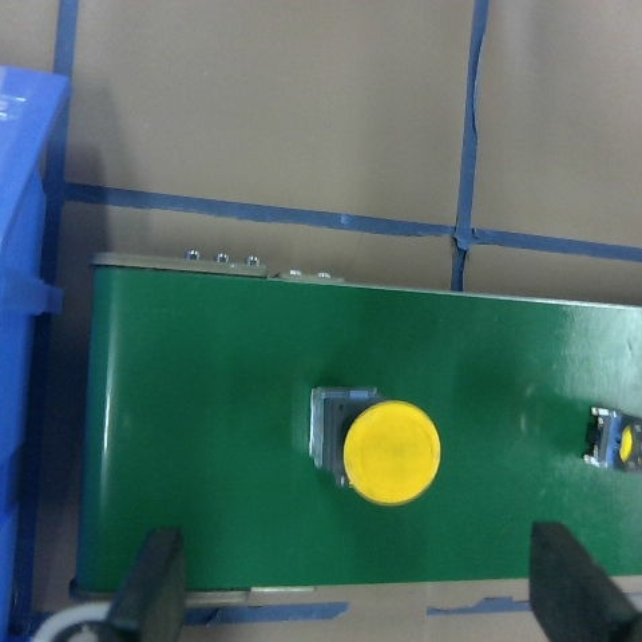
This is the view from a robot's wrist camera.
### How wide does the yellow button at 391,451 measure? Roughly is fine.
40mm

### farther from camera: the yellow button at 391,451 or the green conveyor belt?
the green conveyor belt

